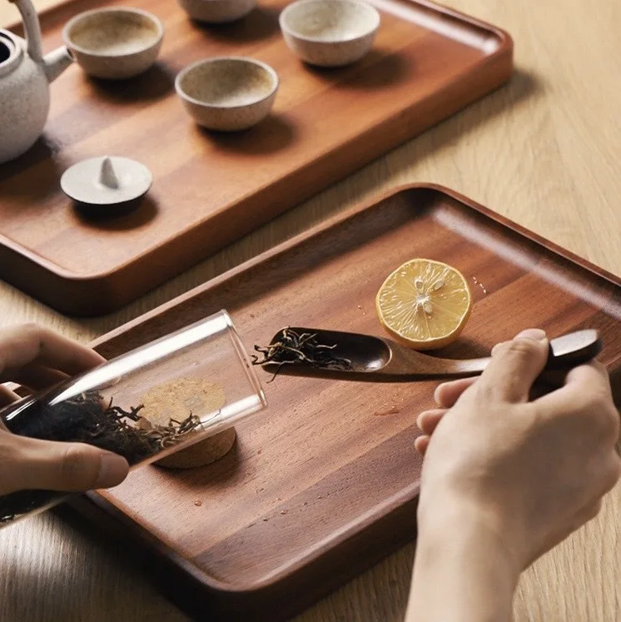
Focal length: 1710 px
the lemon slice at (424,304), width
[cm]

roughly 5.3 cm

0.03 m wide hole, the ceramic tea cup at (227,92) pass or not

No

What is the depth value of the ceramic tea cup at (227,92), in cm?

It's 115.9 cm away.

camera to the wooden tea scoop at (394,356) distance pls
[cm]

It's roughly 90.2 cm from the lens.

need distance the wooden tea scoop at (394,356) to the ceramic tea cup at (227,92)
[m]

Best guess: 0.326 m.

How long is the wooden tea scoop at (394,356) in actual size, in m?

around 0.180 m

